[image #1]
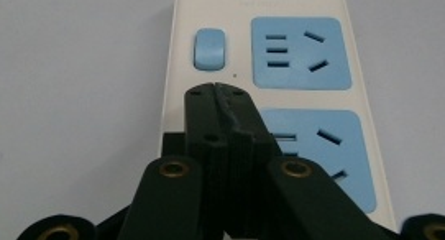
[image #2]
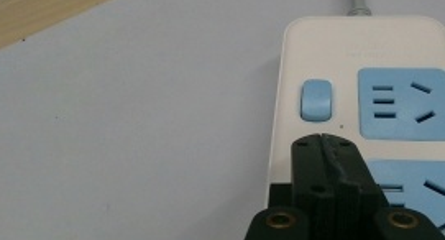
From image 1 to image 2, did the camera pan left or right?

left

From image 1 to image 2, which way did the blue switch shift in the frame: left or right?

right

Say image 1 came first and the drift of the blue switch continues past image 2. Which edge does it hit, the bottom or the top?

the bottom

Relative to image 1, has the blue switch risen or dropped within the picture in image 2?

dropped

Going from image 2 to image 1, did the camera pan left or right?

right

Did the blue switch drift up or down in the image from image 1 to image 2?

down

